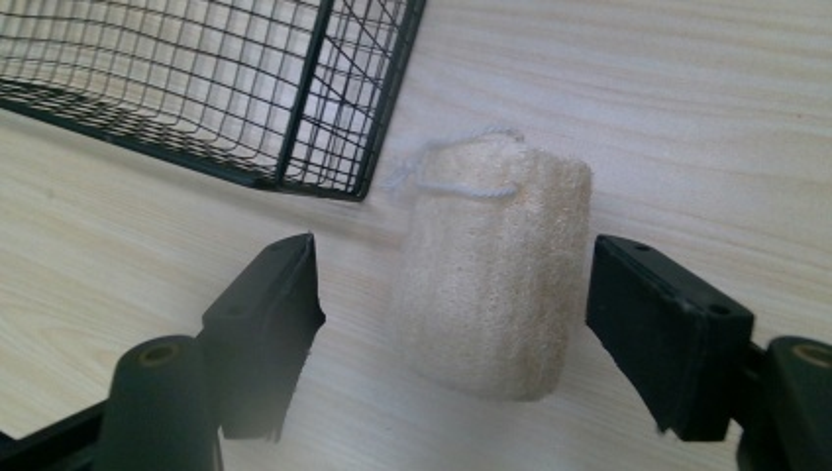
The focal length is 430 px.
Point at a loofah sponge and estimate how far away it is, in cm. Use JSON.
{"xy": [487, 307], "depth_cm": 12.6}
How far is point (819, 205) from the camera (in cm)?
15.8
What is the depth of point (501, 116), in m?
0.19
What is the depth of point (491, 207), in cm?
12.8
